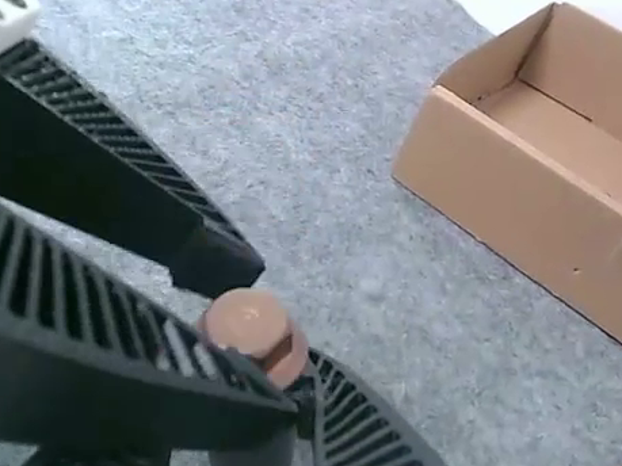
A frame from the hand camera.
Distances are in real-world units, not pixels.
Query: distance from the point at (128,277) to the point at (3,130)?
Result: approx 192 millimeters
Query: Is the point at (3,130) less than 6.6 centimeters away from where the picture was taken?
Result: No
